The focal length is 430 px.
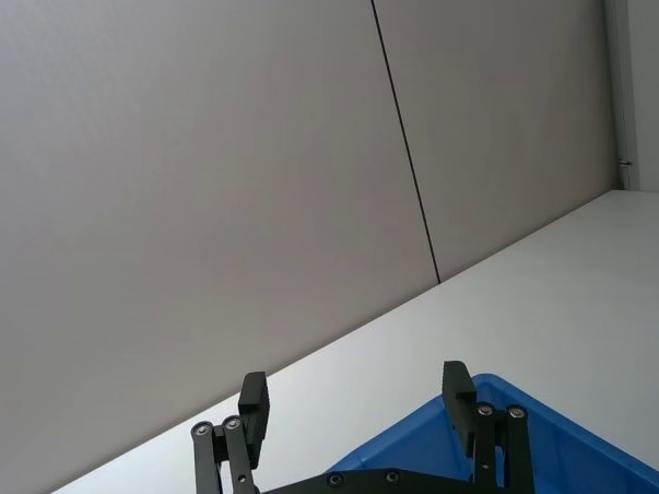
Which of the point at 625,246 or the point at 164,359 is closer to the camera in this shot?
the point at 164,359

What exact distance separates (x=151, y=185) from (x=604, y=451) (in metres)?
0.453

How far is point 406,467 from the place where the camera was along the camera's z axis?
0.314 metres

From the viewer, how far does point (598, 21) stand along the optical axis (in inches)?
28.07

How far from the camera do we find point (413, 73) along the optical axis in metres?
0.583

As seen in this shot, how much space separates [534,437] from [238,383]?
14.07 inches

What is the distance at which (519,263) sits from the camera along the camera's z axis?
0.644m

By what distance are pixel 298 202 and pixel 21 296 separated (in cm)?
31.0

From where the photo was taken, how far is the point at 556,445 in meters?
0.288

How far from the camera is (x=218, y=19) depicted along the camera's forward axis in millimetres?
465

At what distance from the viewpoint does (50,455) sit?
18.26 inches

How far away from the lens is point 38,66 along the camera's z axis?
15.87 inches

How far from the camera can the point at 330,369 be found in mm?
527

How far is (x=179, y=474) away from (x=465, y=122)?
1.898 ft

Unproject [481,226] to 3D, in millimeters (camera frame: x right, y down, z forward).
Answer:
(244, -33, 688)

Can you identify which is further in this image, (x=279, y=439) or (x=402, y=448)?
(x=279, y=439)

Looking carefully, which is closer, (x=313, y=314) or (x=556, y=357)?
(x=556, y=357)

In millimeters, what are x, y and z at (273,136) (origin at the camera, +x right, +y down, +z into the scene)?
(-67, -133, 515)

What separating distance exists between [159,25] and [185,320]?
323mm

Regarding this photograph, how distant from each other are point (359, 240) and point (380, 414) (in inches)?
9.31

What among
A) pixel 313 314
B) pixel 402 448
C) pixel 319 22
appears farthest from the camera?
pixel 313 314

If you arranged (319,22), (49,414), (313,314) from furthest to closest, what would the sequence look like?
(313,314)
(319,22)
(49,414)

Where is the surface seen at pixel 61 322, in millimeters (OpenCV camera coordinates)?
(-278, 79, 447)
